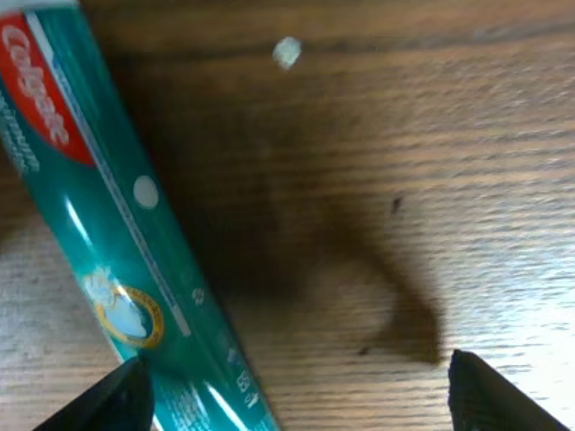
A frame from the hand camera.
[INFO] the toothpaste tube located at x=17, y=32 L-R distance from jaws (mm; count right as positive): -44
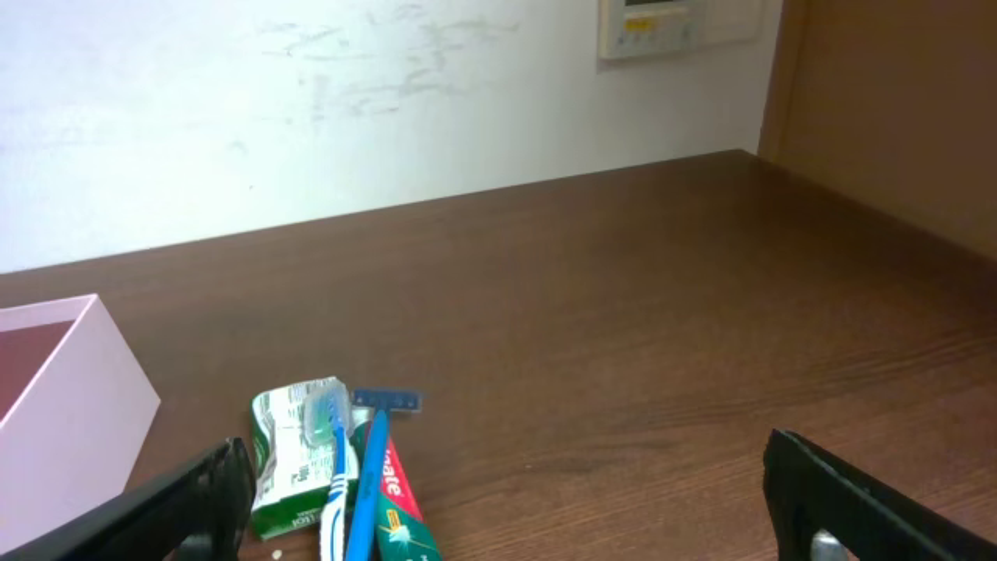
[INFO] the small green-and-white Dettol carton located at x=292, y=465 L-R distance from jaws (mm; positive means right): -108
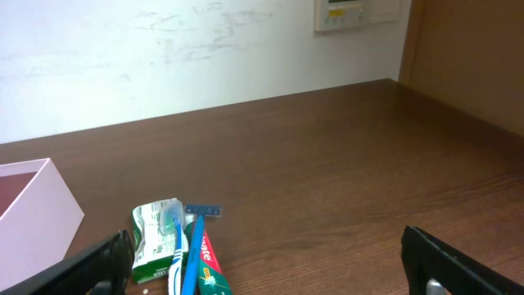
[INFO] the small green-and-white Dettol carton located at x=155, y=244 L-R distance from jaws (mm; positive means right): -106
